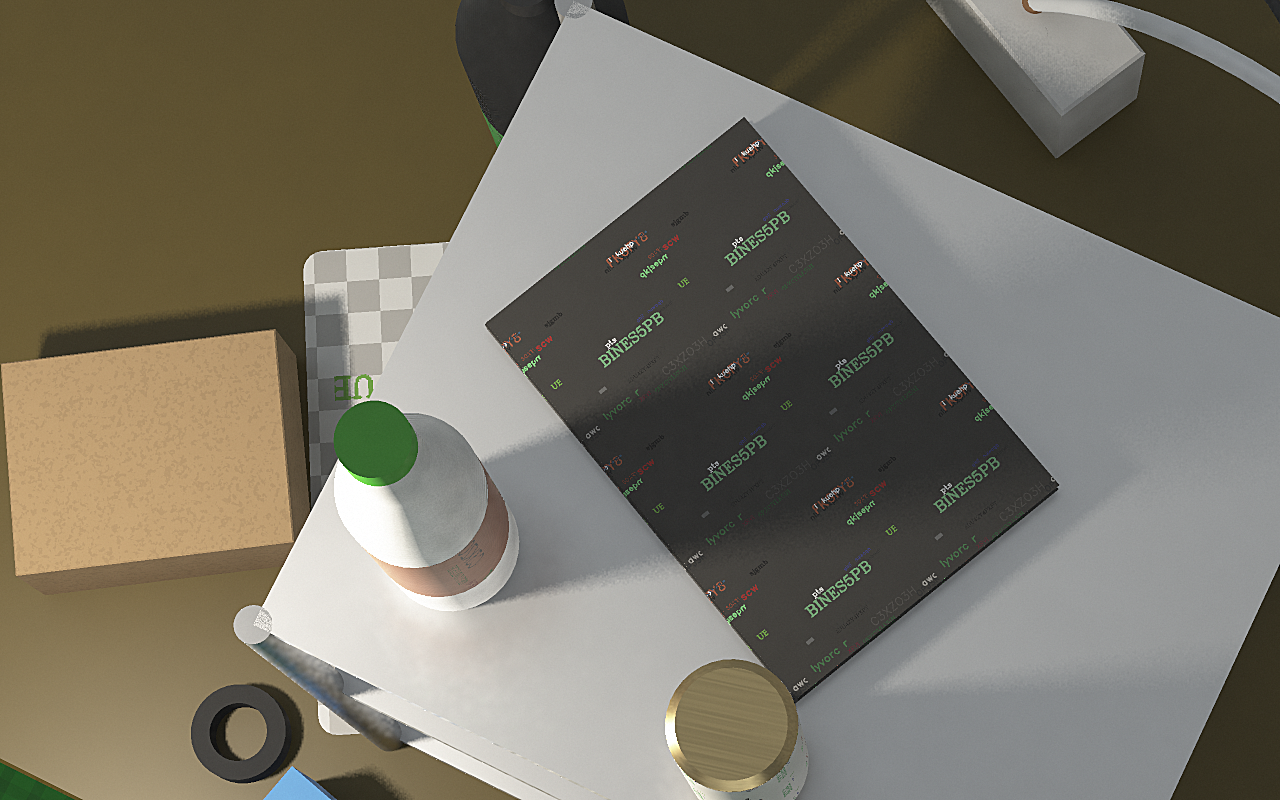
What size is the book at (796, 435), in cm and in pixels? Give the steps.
True size ~ 21.8 cm
Edge pixels: (617, 218), (927, 595)
Apparent size = sqrt((927 - 617)**2 + (595 - 218)**2) = 488 px
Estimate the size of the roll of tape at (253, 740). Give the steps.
True size ~ 5.6 cm
Edge pixels: (196, 711), (285, 756)
Apparent size = sqrt((285 - 196)**2 + (756 - 711)**2) = 100 px
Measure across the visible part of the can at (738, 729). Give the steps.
True size ~ 5.4 cm
Edge pixels: (665, 729), (801, 729)
Apparent size = 801 - 665 = 136 px
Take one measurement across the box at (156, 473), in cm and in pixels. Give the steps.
True size ~ 13.1 cm
Edge pixels: (141, 346), (169, 579)
Apparent size = sqrt((169 - 141)**2 + (579 - 346)**2) = 235 px
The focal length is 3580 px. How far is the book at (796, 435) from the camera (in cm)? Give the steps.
Distance from the camera = focal length * true size / apparent size = 3580 * 21.8 / 488 = 159.9 cm
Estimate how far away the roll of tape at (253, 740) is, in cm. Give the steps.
Distance from the camera = focal length * true size / apparent size = 3580 * 5.6 / 100 = 200.5 cm
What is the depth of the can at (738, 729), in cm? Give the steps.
Distance from the camera = focal length * true size / apparent size = 3580 * 5.4 / 136 = 142.1 cm
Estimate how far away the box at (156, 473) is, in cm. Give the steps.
Distance from the camera = focal length * true size / apparent size = 3580 * 13.1 / 235 = 199.6 cm
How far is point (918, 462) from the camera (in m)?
1.559
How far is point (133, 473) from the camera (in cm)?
195.1
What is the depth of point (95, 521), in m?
1.947
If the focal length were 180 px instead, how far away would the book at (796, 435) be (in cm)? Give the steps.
Distance from the camera = focal length * true size / apparent size = 180 * 21.8 / 488 = 8.0 cm
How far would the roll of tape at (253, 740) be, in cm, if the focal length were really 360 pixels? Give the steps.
Distance from the camera = focal length * true size / apparent size = 360 * 5.6 / 100 = 20.2 cm
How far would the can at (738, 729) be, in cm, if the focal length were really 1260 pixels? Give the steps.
Distance from the camera = focal length * true size / apparent size = 1260 * 5.4 / 136 = 50.0 cm
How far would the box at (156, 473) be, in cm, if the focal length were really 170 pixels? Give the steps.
Distance from the camera = focal length * true size / apparent size = 170 * 13.1 / 235 = 9.5 cm
